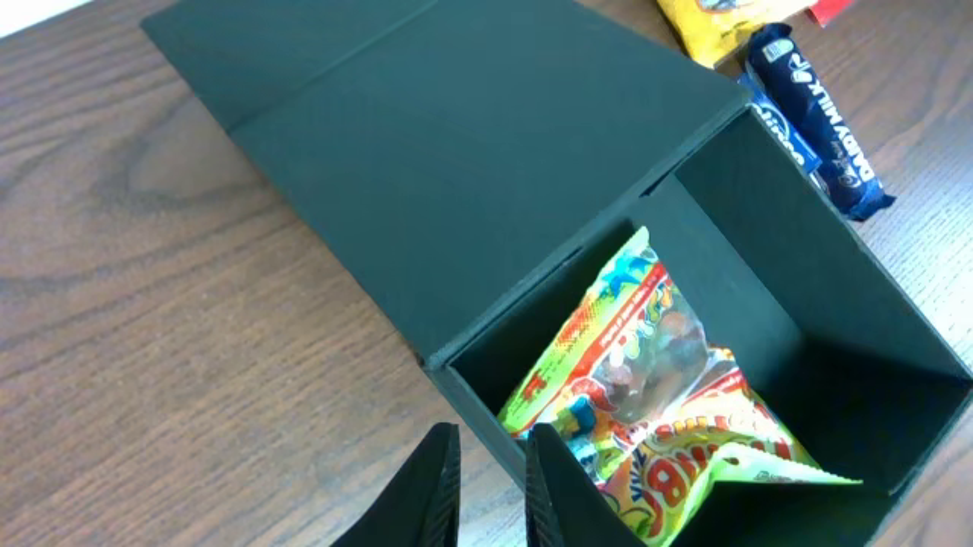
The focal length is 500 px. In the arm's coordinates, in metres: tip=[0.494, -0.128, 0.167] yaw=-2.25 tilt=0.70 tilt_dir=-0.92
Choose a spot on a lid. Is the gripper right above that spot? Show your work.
Lid: pixel (450, 123)
Going straight down, the gripper lands at: (423, 406)
Gap right in the image ≈ 0.005 m
Gap up in the image ≈ 0.138 m
Image right, in the arm's axes = (cos(yaw), sin(yaw)) = (cos(-2.25), sin(-2.25)) = (-0.628, -0.778)
Image up, in the arm's axes = (-sin(yaw), cos(yaw)) = (0.778, -0.628)
Move = gap right × image right + gap up × image up = 0.005 × (-0.628, -0.778) + 0.138 × (0.778, -0.628) = (0.104, -0.091) m
Target = tip + move = (0.494, -0.128) + (0.104, -0.091) = (0.598, -0.219) m
Length of the move = √(0.104² + (-0.091)²) = 0.138 m
Lined up (within 0.02 m)? 0.138 ≥ 0.02, so no
